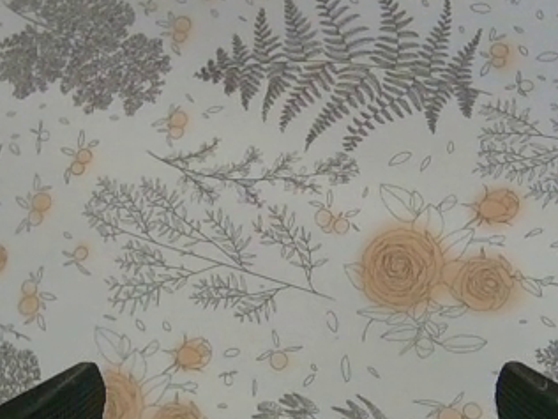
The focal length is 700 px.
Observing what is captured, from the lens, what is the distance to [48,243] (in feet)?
1.319

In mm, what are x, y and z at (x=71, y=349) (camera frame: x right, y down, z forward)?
(-114, 77, 379)

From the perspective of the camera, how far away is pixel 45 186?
0.414 meters

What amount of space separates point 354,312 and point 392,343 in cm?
2.5

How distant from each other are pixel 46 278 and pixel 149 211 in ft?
0.233

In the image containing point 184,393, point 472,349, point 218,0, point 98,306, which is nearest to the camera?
point 472,349

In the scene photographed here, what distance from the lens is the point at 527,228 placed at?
33.3cm

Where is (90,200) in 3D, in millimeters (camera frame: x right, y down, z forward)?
(-107, -4, 403)

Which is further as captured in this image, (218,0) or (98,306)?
(218,0)

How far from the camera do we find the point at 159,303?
372 millimetres

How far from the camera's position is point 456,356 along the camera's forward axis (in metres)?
0.324

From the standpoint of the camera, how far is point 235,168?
384 mm

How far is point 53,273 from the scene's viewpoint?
395 mm

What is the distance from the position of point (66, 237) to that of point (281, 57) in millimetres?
158

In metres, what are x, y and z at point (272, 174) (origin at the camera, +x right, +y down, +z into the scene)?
(-0.003, -0.018, 0.377)

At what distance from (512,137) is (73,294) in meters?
0.249

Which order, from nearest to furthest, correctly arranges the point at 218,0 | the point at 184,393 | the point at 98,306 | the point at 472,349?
the point at 472,349
the point at 184,393
the point at 98,306
the point at 218,0

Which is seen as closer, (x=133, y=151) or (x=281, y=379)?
(x=281, y=379)

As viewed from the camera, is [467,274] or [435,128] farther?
[435,128]

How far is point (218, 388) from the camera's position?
35.0 centimetres

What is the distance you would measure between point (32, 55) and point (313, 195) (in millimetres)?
205

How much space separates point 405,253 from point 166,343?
0.133 meters

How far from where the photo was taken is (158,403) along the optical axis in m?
0.356
